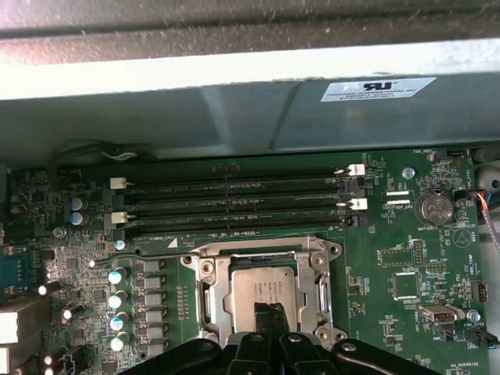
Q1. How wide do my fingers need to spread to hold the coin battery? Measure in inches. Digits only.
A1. 0.9

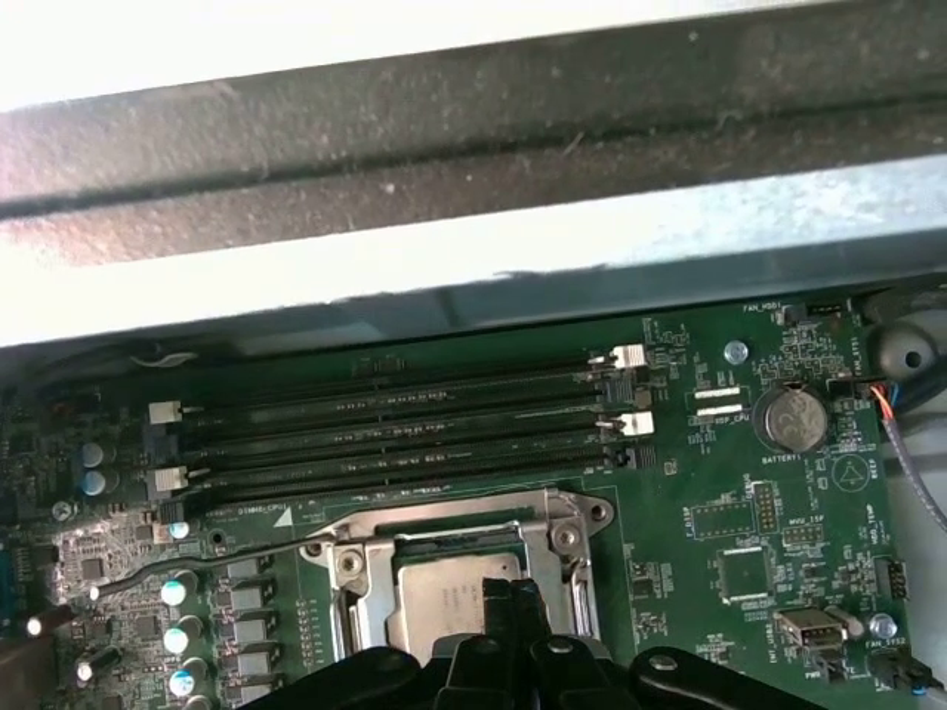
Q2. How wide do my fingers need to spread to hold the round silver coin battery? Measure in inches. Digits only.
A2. 0.8

